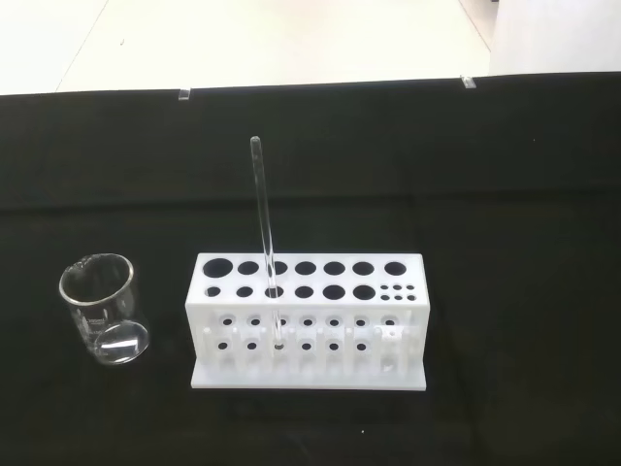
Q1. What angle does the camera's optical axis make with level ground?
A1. 41 deg

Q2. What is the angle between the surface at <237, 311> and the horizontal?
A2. 84 deg

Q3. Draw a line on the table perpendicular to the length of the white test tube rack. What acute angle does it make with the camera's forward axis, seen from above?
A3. 2 deg

